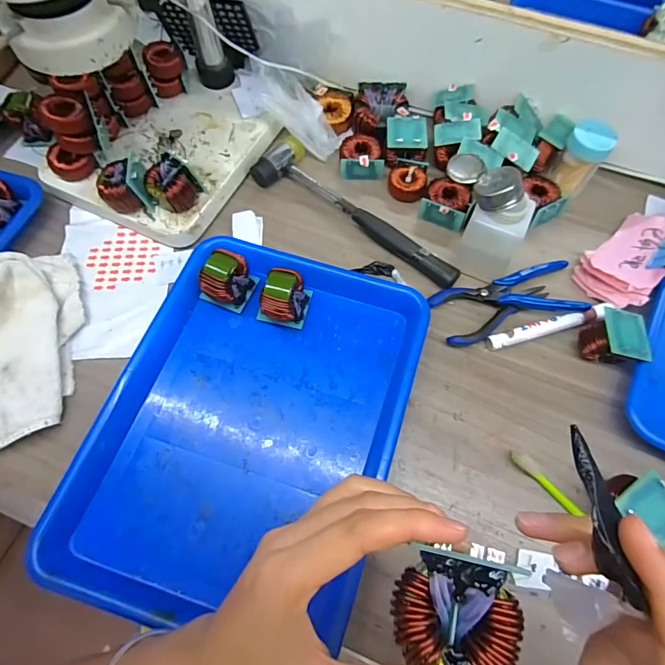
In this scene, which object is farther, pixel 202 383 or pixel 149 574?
pixel 202 383

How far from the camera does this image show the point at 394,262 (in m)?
0.457

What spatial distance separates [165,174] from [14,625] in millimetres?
1198

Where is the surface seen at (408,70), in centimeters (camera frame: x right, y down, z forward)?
(9.4, -31.9, 51.2)

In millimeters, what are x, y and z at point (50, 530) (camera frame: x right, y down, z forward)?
(-220, 155, 333)

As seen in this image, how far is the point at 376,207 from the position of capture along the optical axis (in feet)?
1.610

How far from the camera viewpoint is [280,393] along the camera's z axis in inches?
15.58

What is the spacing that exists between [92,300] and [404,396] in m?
0.336

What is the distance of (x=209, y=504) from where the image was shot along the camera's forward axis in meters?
0.354

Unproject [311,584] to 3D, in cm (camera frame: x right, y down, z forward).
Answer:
(-0.8, 9.6, 15.7)

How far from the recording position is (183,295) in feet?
1.382

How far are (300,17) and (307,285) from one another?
32.9 centimetres

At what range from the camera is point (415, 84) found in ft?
1.705

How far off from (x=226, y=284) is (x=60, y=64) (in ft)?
0.679

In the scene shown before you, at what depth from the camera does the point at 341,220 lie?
475 millimetres

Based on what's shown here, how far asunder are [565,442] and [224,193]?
0.435m

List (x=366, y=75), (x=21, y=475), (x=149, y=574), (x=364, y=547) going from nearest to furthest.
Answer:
(x=364, y=547) < (x=149, y=574) < (x=21, y=475) < (x=366, y=75)

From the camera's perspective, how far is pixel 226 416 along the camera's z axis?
389 mm

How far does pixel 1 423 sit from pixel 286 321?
0.869ft

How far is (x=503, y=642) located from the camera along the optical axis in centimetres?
14.8

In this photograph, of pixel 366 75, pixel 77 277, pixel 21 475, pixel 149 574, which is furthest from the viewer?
pixel 366 75
